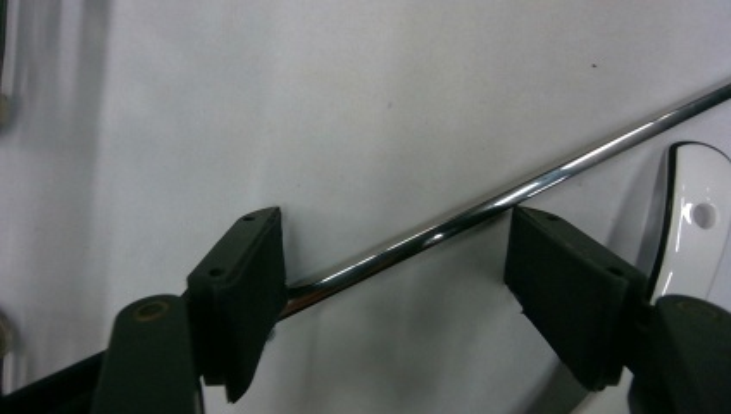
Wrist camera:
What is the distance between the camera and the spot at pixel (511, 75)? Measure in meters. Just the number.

0.099

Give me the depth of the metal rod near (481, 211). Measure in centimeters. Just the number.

10.2

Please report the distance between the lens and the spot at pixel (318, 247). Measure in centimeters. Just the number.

10.3

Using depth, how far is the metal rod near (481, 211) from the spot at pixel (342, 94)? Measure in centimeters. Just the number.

4.9

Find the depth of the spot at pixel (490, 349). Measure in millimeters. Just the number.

105

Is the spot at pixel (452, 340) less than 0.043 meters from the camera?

Nope.

